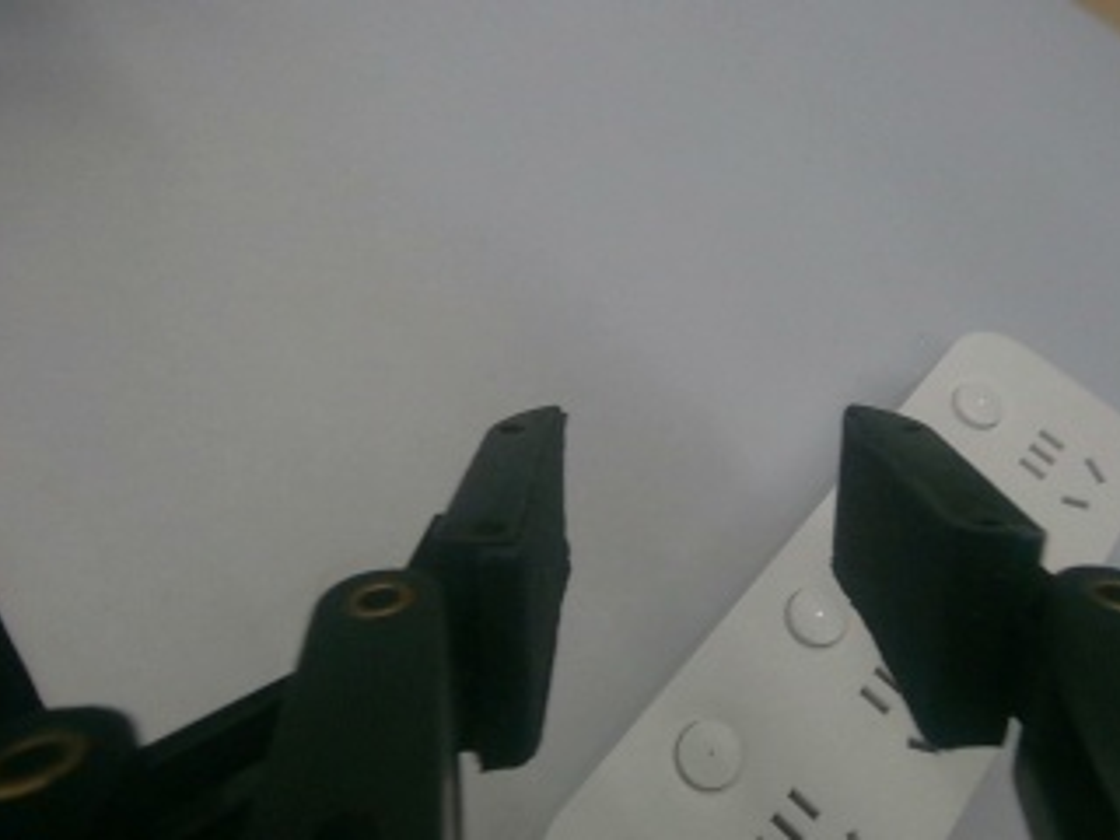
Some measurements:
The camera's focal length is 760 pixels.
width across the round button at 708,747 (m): 0.014
